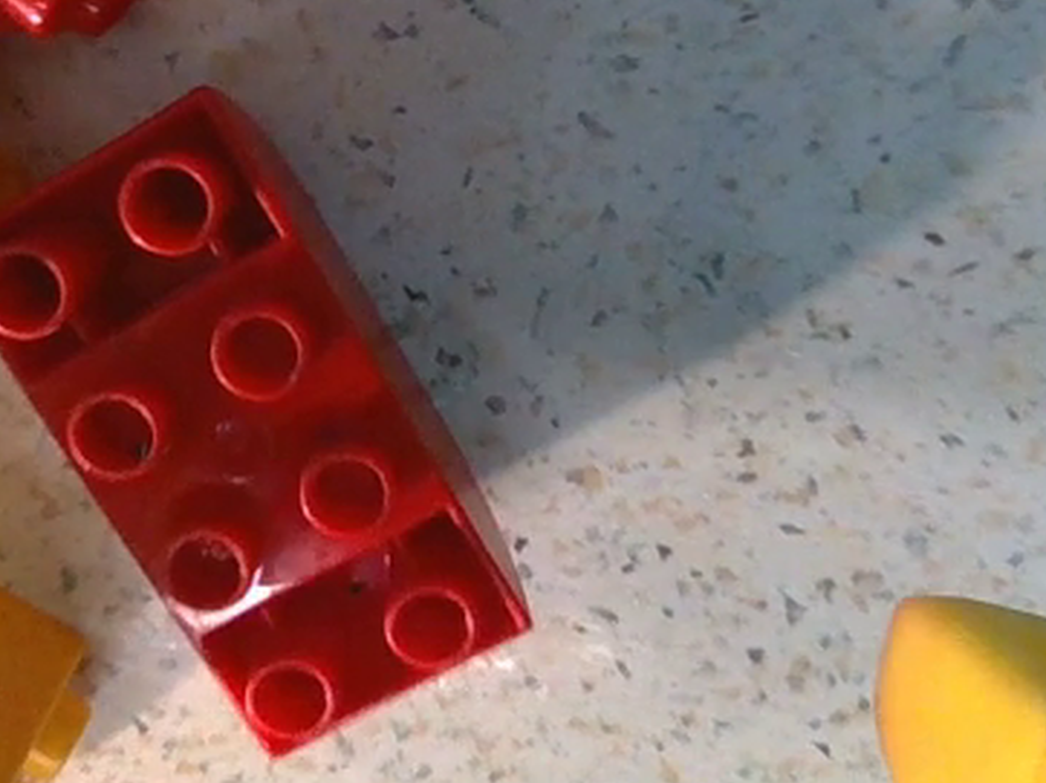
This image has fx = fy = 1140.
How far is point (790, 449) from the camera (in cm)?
13.1
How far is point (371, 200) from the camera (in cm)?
12.6
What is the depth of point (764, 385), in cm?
12.9
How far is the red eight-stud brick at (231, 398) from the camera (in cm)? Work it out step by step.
Actual size ≈ 6.1 cm
Endpoints: (84, 162), (411, 686)
Apparent size = sqrt((411 - 84)^2 + (686 - 162)^2) = 618 px
Depth = focal length * actual size / apparent size = 1140 * 6.1 / 618 = 11.3 cm
